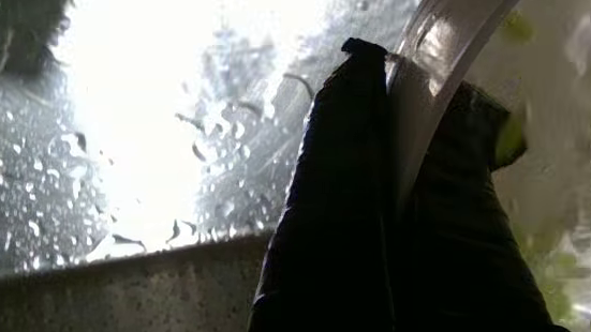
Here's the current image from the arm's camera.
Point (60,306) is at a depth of 40.8 centimeters.
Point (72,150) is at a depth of 38.1 centimeters.
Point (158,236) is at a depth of 41.7 centimeters.
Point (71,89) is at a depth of 36.3 centimeters.
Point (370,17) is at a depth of 38.3 centimeters.
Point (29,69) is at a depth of 35.3 centimeters.
